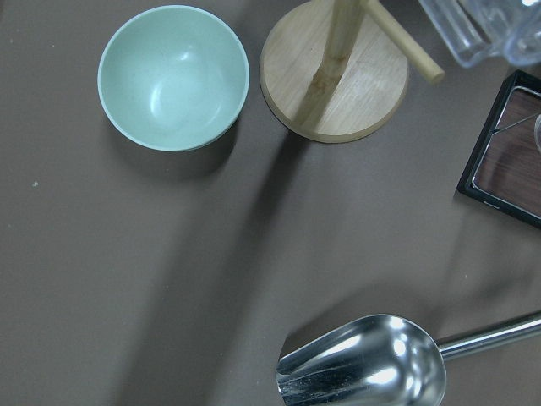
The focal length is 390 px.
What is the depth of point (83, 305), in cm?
38.0
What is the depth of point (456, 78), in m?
0.40
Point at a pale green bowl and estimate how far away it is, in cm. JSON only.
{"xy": [173, 76], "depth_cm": 39.3}
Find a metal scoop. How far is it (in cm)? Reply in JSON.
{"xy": [363, 368], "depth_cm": 35.3}
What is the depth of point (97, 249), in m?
0.39
